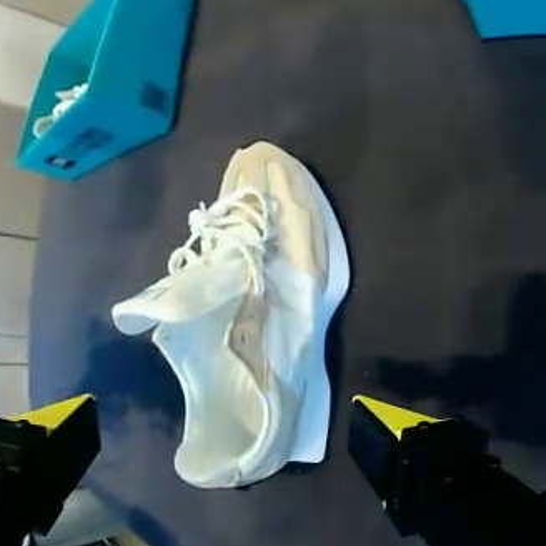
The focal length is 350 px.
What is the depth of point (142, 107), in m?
0.428
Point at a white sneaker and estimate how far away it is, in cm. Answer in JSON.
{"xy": [243, 305], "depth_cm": 21.9}
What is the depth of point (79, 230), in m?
0.651
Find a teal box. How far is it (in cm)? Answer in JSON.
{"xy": [122, 49], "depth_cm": 39.3}
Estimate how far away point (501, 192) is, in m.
0.193
